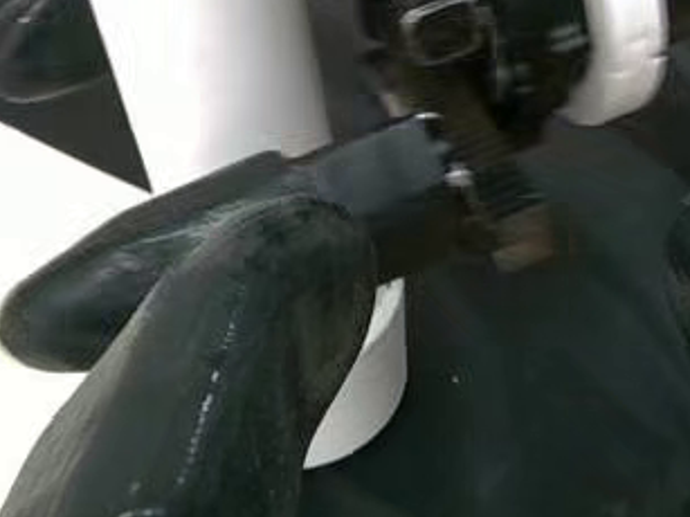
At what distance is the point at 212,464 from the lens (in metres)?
0.063

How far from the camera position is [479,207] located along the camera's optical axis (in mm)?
141

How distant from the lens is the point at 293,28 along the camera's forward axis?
177 millimetres

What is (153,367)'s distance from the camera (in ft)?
0.223

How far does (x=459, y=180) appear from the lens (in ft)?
0.463

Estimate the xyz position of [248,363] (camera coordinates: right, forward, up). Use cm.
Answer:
(-0.7, 7.0, -0.8)

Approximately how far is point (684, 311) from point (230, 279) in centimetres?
5.2

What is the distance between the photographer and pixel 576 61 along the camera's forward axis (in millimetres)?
155

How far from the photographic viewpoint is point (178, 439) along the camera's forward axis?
63mm

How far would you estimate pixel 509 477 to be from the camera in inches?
9.56

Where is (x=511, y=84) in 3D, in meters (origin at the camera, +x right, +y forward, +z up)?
(0.029, 0.154, 0.030)

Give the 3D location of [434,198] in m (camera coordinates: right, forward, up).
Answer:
(0.014, 0.141, 0.009)

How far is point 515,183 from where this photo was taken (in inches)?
5.65
